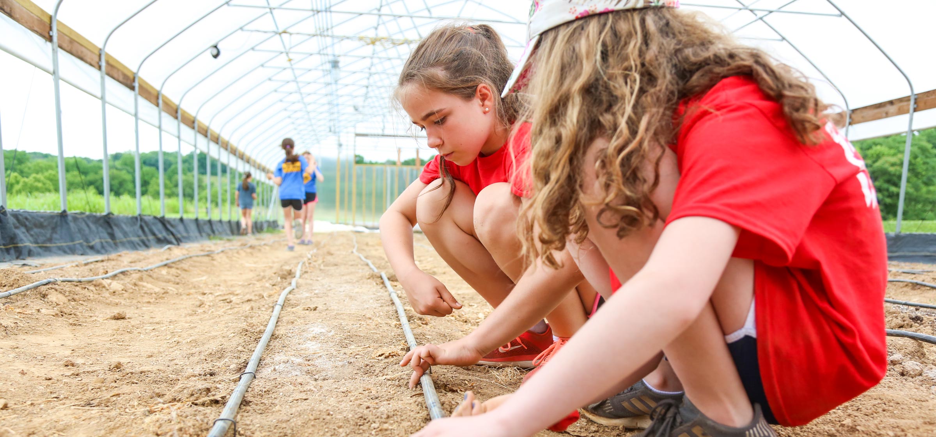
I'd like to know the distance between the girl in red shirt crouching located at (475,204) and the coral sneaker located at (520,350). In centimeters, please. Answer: 40.6 cm
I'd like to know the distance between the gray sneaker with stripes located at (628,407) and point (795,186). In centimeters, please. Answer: 60.4 cm
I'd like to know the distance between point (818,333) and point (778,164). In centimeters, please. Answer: 26.3 cm
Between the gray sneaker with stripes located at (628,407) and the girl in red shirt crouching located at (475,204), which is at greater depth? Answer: the girl in red shirt crouching
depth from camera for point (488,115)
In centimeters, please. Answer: 149.9 cm
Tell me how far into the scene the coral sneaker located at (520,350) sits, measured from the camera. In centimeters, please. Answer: 166.4 cm
